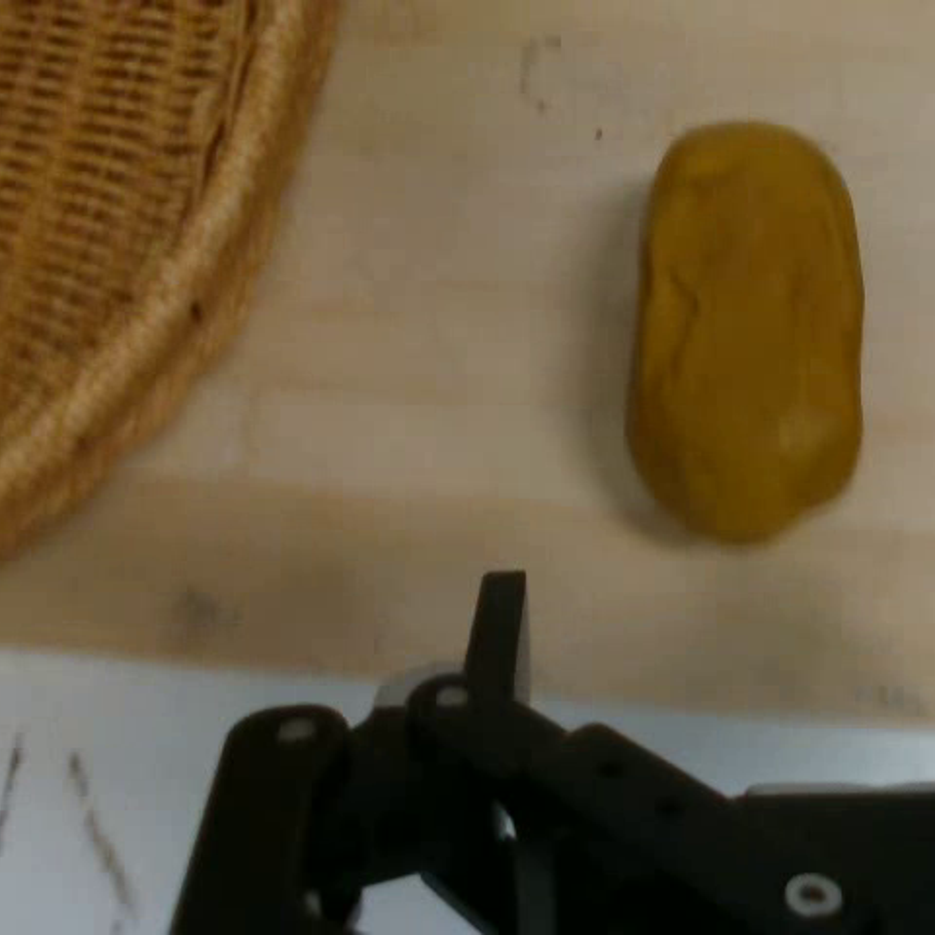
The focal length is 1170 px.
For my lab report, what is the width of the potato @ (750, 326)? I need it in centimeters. Just about 4.6 cm.
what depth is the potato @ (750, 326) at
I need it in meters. Roughly 0.236 m.
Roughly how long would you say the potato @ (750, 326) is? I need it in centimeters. 8.9 cm, roughly.
